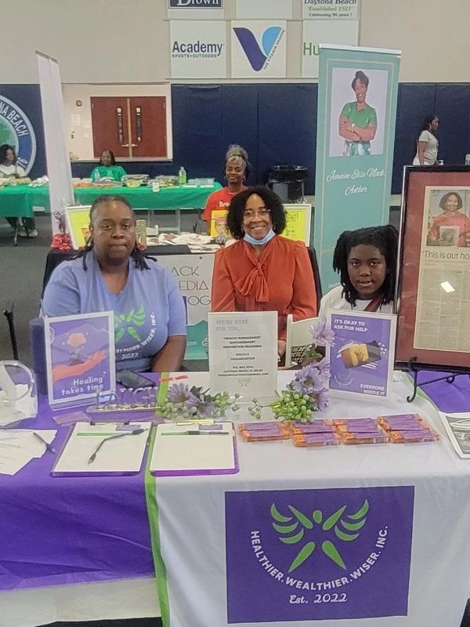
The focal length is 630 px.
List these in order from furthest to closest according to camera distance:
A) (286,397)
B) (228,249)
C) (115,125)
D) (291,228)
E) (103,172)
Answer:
(115,125) → (103,172) → (291,228) → (228,249) → (286,397)

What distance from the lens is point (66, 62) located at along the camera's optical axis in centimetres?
880

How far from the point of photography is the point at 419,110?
916cm

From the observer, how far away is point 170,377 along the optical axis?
1.76m

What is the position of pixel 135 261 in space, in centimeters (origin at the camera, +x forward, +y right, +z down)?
(219, -35, -18)

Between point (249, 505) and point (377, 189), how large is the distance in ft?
9.26

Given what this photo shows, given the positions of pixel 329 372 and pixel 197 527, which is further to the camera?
pixel 329 372

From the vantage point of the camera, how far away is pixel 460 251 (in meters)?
1.49

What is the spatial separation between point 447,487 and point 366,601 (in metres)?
0.28

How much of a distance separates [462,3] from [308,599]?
947cm

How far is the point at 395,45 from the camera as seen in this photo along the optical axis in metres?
8.94

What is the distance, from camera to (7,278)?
5852 mm

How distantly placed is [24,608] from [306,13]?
8.91 metres

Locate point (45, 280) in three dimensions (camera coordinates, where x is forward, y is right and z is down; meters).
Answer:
(3.23, -0.97, -0.17)

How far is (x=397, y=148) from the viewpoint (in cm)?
932

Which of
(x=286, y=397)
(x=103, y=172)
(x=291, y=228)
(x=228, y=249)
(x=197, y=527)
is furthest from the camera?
(x=103, y=172)

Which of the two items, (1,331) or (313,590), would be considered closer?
(313,590)

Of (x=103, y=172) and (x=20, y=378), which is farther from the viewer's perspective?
(x=103, y=172)

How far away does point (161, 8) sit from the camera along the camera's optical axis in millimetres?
8688

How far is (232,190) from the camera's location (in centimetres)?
472

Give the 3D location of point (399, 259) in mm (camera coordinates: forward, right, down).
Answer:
(1517, 395, -129)

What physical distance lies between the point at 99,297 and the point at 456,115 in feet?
27.8

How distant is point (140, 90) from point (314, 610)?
8.81 metres
